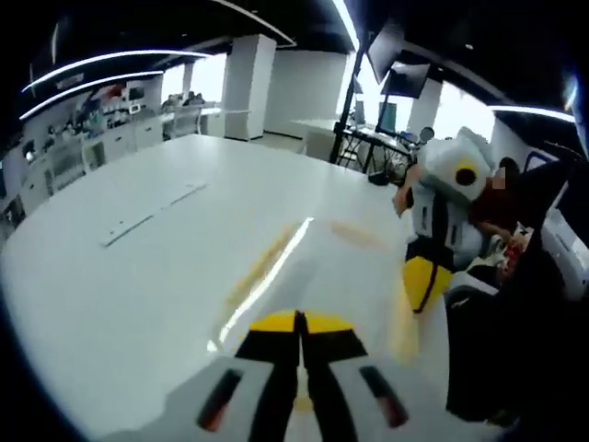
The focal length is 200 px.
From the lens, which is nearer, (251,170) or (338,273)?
(338,273)

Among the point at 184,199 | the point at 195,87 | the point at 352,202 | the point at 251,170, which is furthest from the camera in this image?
the point at 195,87

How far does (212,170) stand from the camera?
53.1 cm

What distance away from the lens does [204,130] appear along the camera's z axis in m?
2.41

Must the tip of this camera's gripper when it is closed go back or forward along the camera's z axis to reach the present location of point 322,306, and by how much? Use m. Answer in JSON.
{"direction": "forward", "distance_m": 0.108}

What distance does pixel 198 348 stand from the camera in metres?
0.15

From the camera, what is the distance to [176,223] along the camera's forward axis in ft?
1.03

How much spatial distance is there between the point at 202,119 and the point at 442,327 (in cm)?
314.4

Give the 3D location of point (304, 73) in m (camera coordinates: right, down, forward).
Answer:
(0.142, -3.590, 3.731)

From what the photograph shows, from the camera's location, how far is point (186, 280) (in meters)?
0.22

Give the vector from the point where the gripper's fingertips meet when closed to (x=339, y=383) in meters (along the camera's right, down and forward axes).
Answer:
(0.015, 0.001, -0.080)

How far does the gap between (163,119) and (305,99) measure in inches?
133.75

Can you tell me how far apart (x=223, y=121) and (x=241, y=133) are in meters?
1.18

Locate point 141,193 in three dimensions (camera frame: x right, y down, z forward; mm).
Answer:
(-402, -69, 372)

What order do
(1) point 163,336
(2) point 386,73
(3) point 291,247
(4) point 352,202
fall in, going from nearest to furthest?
1. (1) point 163,336
2. (3) point 291,247
3. (4) point 352,202
4. (2) point 386,73

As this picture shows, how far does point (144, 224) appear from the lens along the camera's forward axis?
0.29 m

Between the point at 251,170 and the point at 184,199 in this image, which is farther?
the point at 251,170

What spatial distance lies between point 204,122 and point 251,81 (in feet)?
5.92

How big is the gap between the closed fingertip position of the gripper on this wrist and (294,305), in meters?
0.12

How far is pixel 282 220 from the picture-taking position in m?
0.38

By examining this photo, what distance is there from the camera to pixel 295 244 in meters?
0.33

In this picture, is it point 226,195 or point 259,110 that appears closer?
point 226,195

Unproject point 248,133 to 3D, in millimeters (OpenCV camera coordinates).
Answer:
(-1109, -1909, 3882)

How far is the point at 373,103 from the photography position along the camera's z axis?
3375 mm

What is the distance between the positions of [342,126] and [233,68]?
13.560ft

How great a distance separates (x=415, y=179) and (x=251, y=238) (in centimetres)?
26.0

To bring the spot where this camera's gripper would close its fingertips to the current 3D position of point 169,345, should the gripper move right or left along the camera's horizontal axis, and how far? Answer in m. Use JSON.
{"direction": "left", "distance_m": 0.138}
